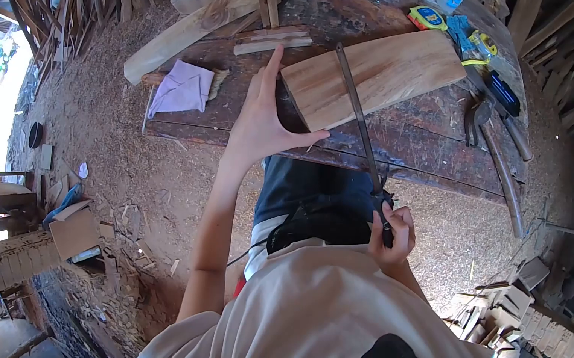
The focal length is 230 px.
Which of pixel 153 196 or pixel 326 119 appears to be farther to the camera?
pixel 153 196

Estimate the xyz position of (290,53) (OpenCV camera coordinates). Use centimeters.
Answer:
(0.3, -20.3, 33.1)

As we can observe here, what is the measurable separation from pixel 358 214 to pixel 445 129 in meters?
0.242

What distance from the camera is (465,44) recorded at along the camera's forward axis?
0.318 metres

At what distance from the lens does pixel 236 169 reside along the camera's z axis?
304 mm

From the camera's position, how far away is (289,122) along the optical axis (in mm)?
333

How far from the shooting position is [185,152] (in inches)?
47.99

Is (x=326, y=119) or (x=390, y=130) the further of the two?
(x=390, y=130)

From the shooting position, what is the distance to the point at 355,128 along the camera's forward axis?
33.1 centimetres

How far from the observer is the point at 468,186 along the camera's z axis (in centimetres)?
32.1

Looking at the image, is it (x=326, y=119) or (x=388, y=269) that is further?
(x=388, y=269)

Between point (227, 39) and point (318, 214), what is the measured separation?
37.4 centimetres

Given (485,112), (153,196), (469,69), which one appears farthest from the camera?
(153,196)

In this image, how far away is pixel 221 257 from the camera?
36.2 cm

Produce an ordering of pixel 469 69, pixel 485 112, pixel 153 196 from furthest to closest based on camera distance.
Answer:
pixel 153 196 → pixel 469 69 → pixel 485 112

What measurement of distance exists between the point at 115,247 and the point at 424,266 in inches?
81.07

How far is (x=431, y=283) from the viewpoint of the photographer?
3.854 ft

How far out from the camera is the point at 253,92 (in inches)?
11.20

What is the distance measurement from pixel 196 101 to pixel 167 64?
0.414ft

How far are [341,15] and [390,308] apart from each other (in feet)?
1.533

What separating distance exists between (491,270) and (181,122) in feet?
6.930

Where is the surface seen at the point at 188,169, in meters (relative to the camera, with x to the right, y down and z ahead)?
(-0.552, -0.056, 1.210)

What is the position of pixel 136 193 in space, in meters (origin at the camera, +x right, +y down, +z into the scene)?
(-0.932, 0.080, 1.203)
